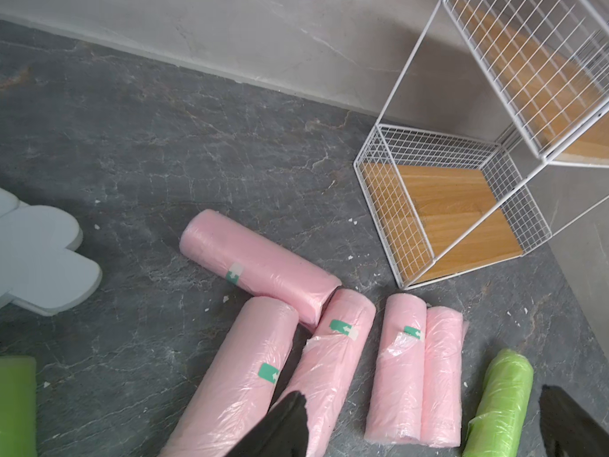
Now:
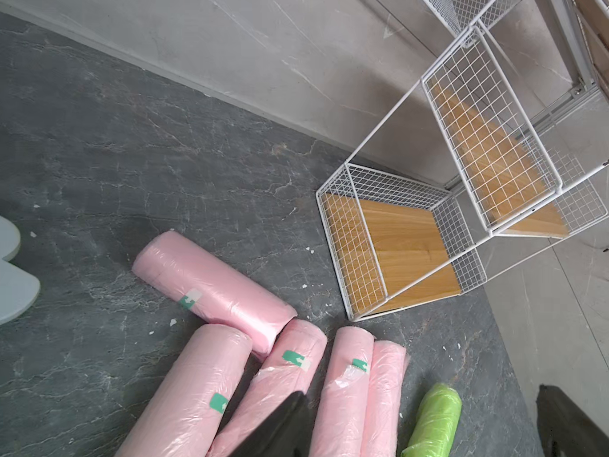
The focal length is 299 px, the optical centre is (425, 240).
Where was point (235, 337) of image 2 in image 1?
[280, 308]
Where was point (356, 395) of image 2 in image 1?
[411, 363]
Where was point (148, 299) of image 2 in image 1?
[201, 279]
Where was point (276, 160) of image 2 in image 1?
[310, 136]
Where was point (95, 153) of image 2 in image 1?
[142, 148]
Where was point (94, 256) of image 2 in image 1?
[150, 243]
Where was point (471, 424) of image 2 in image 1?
hidden
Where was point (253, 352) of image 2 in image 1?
[301, 323]
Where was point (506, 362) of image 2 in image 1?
[584, 326]
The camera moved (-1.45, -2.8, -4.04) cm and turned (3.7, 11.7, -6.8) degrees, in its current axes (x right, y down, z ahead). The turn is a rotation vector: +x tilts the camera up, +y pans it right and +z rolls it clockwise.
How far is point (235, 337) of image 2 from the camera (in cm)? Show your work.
Same point in image 1: (280, 308)
Lens distortion: small, but non-square pixels can throw off triangulation
Depth by eye ≈ 26.3 cm
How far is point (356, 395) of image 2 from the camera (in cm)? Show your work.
Same point in image 1: (411, 363)
Lens distortion: small, but non-square pixels can throw off triangulation
Depth by eye ≈ 32.3 cm
